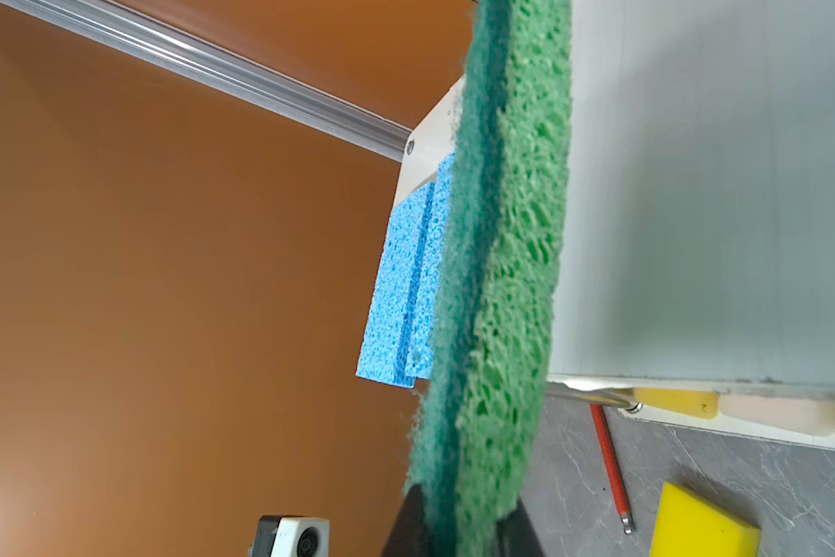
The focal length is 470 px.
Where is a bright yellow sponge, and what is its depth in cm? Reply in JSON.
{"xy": [706, 544], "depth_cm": 41.7}
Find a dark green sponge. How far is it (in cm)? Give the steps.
Position in the image: (474, 437)
Edge pixels: (437, 300), (551, 316)
Span in the image = √((551 - 437)² + (316 - 300)²) = 115 px
Physical span ≈ 2.1 cm
Distance = focal length × physical span / span in the image = 470 × 2.1 / 115 = 8.6 cm
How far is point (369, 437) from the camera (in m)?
0.734
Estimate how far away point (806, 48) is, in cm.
11.4
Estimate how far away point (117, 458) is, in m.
0.593
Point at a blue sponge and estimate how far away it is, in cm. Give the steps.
Position in the image: (386, 345)
Edge pixels: (384, 383), (403, 200)
Span in the image = √((403 - 384)² + (383 - 200)²) = 184 px
Physical span ≈ 12.2 cm
Distance = focal length × physical span / span in the image = 470 × 12.2 / 184 = 31.2 cm
